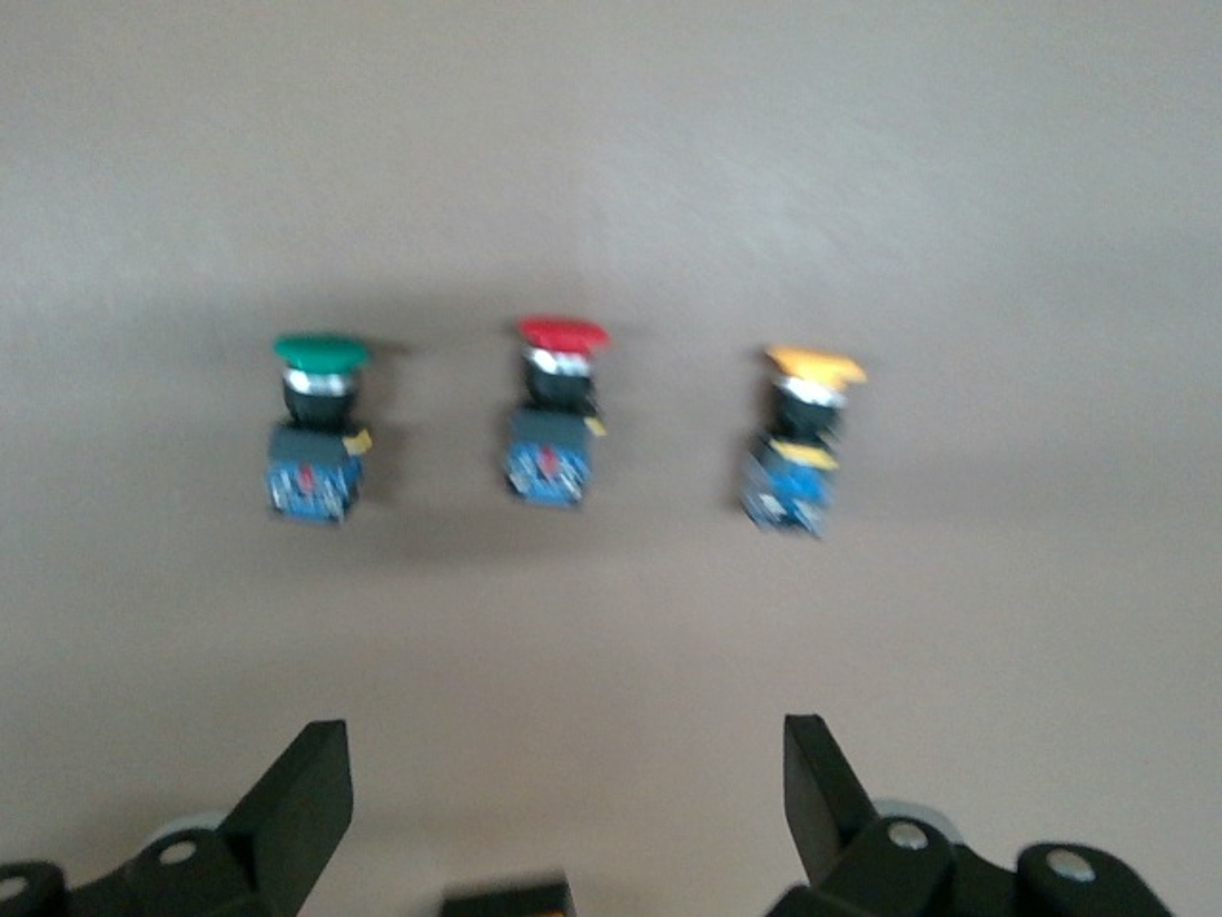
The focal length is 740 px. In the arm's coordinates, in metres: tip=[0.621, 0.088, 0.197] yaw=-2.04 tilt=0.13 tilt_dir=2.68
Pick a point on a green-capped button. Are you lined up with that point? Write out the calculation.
Green-capped button: at (319, 354)
Going straight down, the gripper lands at: (587, 488)
Error right in the picture ~ -0.109 m
Error up in the picture ~ 0.068 m
Picture right, in the arm's axes = (cos(yaw), sin(yaw)) = (cos(-2.04), sin(-2.04)) = (-0.452, -0.892)
Picture up, in the arm's axes = (-sin(yaw), cos(yaw)) = (0.892, -0.452)
Move = error right * picture right + error up * picture up = -0.109 * (-0.452, -0.892) + 0.068 * (0.892, -0.452) = (0.110, 0.066) m
New position = tip + move = (0.621, 0.088) + (0.110, 0.066) = (0.731, 0.154) m
Distance to move = sqrt(0.110**2 + 0.066**2) = 0.128 m
Lined up (within 0.02 m)? 0.128 >= 0.02, so no
